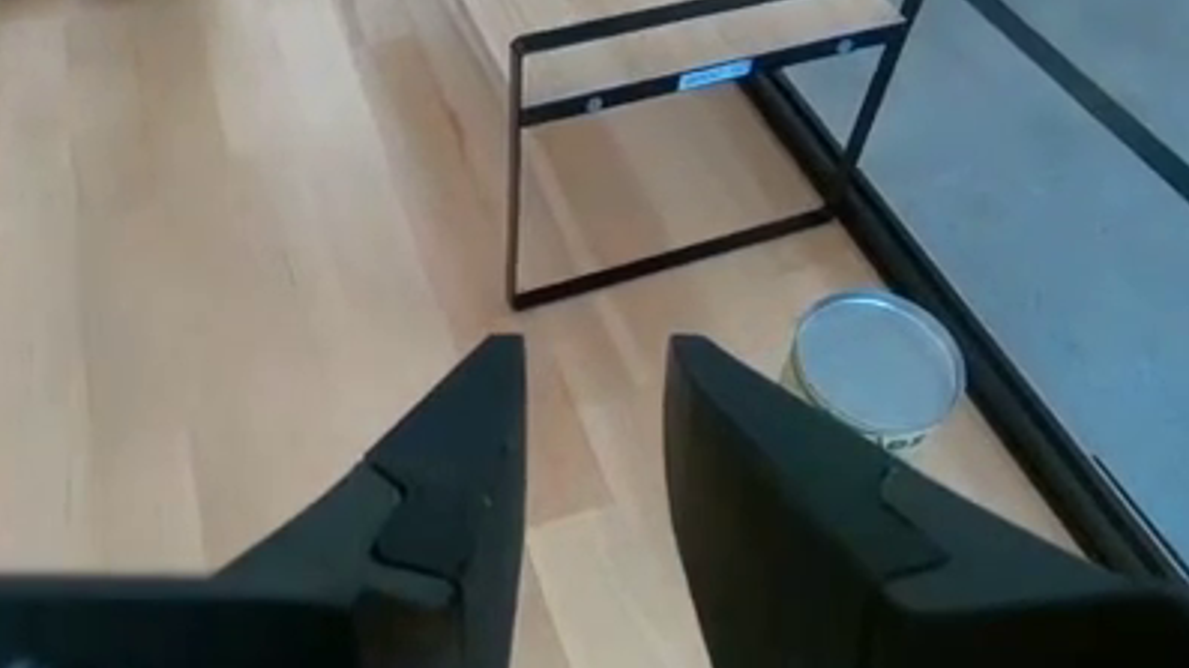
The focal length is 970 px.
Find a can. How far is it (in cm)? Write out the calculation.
Pixel: (876, 366)
Edges: (803, 318), (952, 408)
Span in the image = √((952 − 803)² + (408 − 318)²) = 174 px
True span ≈ 6.7 cm
Distance = focal length × true span ÷ span in the image = 970 × 6.7 ÷ 174 = 37.4 cm
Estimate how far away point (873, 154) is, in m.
1.818
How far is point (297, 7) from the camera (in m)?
0.707
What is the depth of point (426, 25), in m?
0.693
